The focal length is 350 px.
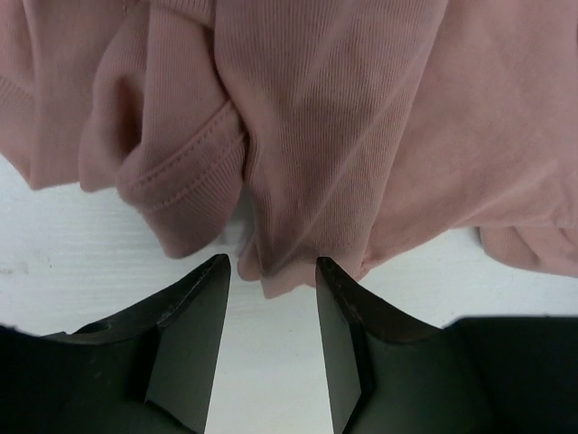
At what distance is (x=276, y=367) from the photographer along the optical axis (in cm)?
22.1

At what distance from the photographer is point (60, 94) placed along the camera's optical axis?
0.324ft

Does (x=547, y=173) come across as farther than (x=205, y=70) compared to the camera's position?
Yes

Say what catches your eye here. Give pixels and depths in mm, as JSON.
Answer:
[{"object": "t-shirt", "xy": [361, 117], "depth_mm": 107}]

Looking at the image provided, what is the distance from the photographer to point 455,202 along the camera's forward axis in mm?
154

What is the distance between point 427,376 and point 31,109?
119 mm

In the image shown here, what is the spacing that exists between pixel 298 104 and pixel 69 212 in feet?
0.310

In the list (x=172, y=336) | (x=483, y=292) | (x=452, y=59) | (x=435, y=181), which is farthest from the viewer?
(x=483, y=292)

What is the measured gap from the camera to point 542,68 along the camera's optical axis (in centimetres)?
12.7

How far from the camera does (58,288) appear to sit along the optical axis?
151mm

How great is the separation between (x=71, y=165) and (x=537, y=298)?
0.929 feet

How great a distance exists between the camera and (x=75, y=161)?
111mm

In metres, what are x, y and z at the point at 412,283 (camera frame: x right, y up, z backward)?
(0.072, -0.034, -0.200)

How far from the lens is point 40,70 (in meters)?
0.094

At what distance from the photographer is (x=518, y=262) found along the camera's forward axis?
188 millimetres

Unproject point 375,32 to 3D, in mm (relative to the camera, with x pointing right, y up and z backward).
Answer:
(24, 50, -93)

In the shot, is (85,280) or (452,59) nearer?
(452,59)

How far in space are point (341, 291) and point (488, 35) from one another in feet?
0.326
